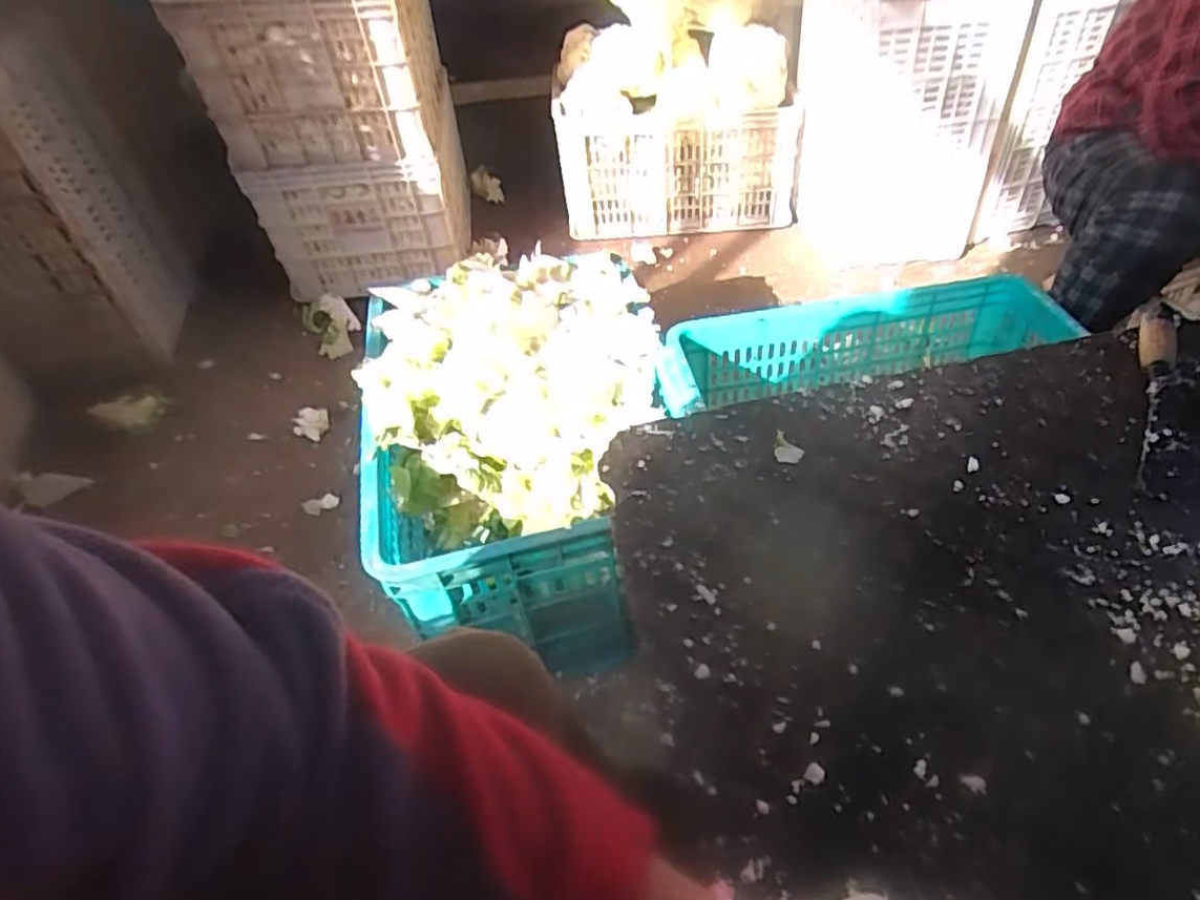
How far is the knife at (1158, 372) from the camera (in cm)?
64.7
